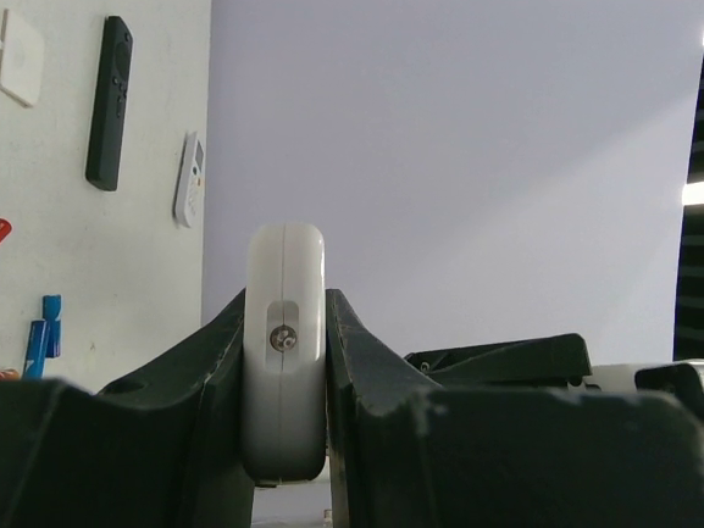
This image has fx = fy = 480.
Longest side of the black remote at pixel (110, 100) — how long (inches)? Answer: Roughly 6.1 in.
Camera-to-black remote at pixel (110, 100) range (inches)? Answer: Roughly 15.7 in.
